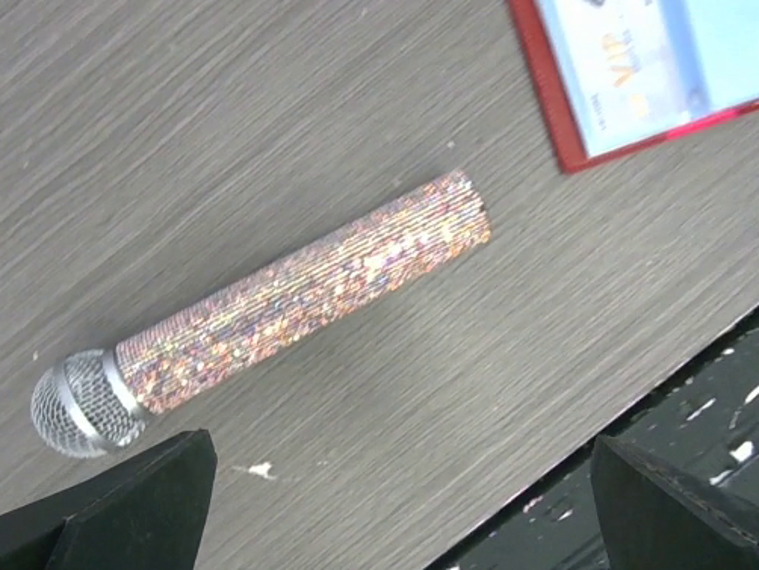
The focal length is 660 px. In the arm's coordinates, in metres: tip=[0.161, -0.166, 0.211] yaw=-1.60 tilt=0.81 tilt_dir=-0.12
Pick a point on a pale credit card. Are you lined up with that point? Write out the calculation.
Pale credit card: pixel (664, 61)
Spot straight below the gripper: (369, 374)
Gap right in the image ≈ 0.152 m
Gap up in the image ≈ 0.163 m
Image right, in the arm's axes = (cos(yaw), sin(yaw)) = (cos(-1.60), sin(-1.60)) = (-0.029, -1.000)
Image up, in the arm's axes = (-sin(yaw), cos(yaw)) = (1.000, -0.029)
Move = gap right · image right + gap up · image up = 0.152 · (-0.029, -1.000) + 0.163 · (1.000, -0.029) = (0.159, -0.157) m
Goal = tip + move = (0.161, -0.166) + (0.159, -0.157) = (0.320, -0.323) m
Distance to move = √(0.159² + (-0.157)²) = 0.223 m
Lined up (within 0.02 m)? 0.223 ≥ 0.02, so no
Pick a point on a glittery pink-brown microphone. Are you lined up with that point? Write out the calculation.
Glittery pink-brown microphone: pixel (108, 389)
Spot straight below the gripper: (369, 374)
Gap right in the image ≈ -0.119 m
Gap up in the image ≈ -0.002 m
Image right, in the arm's axes = (cos(yaw), sin(yaw)) = (cos(-1.60), sin(-1.60)) = (-0.029, -1.000)
Image up, in the arm's axes = (-sin(yaw), cos(yaw)) = (1.000, -0.029)
Move = gap right · image right + gap up · image up = -0.119 · (-0.029, -1.000) + (-0.002) · (1.000, -0.029) = (0.001, 0.119) m
Goal = tip + move = (0.161, -0.166) + (0.001, 0.119) = (0.162, -0.047) m
Distance to move = √(0.001² + 0.119²) = 0.119 m
Lined up (within 0.02 m)? 0.119 ≥ 0.02, so no
